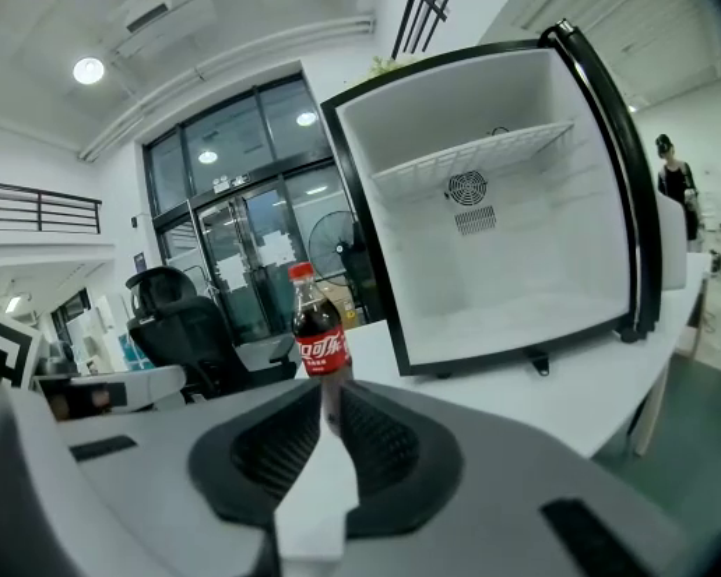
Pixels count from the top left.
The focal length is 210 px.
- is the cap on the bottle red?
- Yes, the cap is red.
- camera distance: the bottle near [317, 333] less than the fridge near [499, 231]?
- Yep
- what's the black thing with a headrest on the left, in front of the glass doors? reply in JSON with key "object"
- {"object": "office chair"}
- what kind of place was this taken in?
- It's an indoor office or lab space with white walls and a high ceiling.
